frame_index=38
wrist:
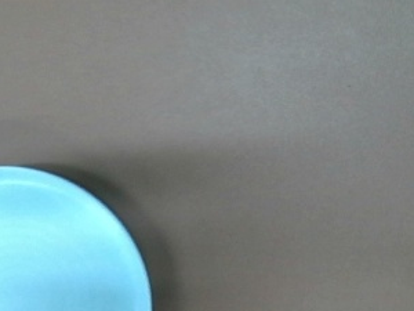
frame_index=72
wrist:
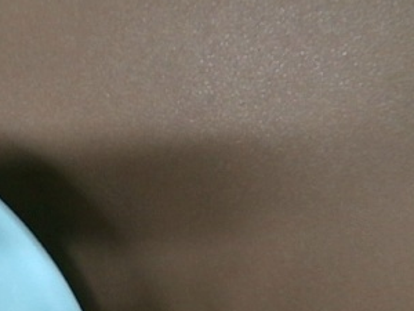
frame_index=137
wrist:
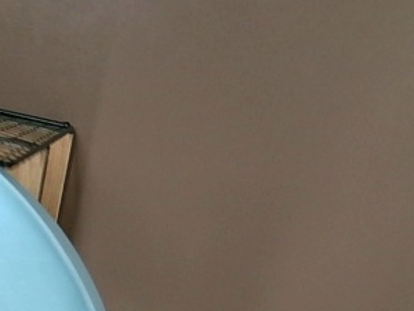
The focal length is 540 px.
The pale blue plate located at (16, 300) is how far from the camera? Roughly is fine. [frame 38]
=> The camera is 14 inches from the pale blue plate located at (16, 300).
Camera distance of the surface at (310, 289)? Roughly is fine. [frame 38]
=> 14 inches from the camera.
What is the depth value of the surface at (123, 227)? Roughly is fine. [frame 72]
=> Maybe 6 inches.
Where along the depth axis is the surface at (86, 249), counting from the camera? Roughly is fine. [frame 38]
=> 14 inches.
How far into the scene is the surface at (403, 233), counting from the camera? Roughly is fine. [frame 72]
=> I'd say 6 inches.
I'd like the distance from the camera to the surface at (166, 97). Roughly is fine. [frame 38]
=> Roughly 14 inches.
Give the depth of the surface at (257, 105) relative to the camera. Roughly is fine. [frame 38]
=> 14 inches, roughly.
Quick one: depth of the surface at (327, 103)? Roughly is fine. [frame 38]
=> It's 14 inches away.
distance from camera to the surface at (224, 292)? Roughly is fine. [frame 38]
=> The camera is 14 inches from the surface at (224, 292).
